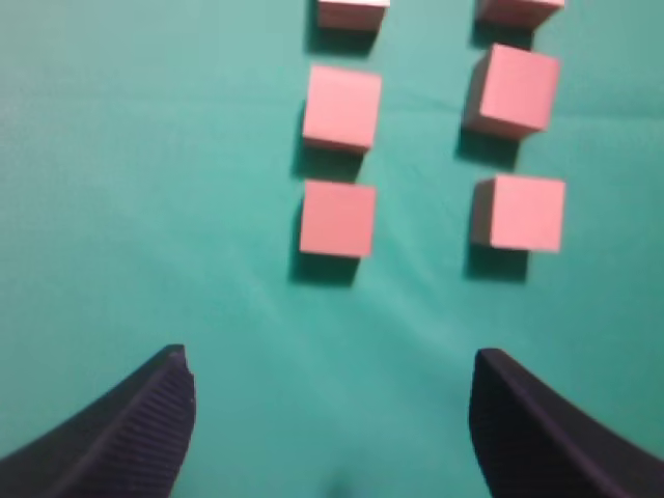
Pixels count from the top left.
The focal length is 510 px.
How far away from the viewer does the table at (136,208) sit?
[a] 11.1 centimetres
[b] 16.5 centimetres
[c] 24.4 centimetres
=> c
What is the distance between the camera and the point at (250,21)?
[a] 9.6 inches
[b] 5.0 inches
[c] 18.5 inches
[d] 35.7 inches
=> a
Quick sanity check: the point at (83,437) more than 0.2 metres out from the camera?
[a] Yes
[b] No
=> b
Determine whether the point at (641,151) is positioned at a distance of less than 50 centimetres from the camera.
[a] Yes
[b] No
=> a
